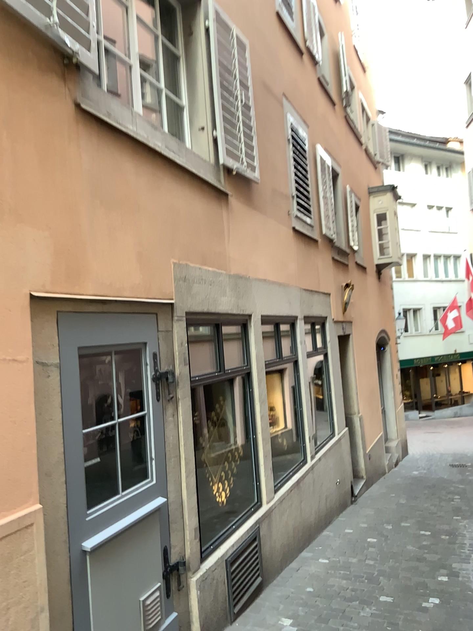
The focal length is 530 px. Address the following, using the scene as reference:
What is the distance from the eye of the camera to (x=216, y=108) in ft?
14.1

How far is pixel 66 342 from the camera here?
2445 mm

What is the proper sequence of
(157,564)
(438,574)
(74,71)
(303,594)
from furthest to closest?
(438,574) > (303,594) > (157,564) > (74,71)

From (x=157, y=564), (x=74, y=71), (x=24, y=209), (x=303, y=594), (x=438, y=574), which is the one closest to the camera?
(x=24, y=209)

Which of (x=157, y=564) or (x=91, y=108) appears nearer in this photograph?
(x=91, y=108)

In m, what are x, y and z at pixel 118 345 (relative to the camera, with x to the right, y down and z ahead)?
(-0.65, 0.17, 2.89)

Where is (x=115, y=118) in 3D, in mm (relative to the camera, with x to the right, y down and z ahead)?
(-679, -1089, 2938)

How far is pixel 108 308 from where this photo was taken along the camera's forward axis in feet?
9.05

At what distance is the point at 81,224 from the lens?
2596mm

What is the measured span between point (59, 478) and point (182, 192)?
6.87 ft

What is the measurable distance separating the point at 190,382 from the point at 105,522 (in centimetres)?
130

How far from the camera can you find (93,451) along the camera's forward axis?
2.70 metres

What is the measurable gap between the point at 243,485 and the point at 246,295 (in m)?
1.61

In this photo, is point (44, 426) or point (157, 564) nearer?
point (44, 426)

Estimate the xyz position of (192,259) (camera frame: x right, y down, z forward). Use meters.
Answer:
(-0.32, -0.39, 3.70)

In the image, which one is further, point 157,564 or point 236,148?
point 236,148

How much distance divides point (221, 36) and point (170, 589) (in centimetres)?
422

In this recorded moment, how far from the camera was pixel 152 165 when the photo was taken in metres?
3.32

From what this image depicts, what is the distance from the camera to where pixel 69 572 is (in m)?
2.34

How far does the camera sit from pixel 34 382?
225 centimetres

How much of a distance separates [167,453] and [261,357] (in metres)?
1.77

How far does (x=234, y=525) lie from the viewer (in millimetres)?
4062

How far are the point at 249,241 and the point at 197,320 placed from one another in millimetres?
1206
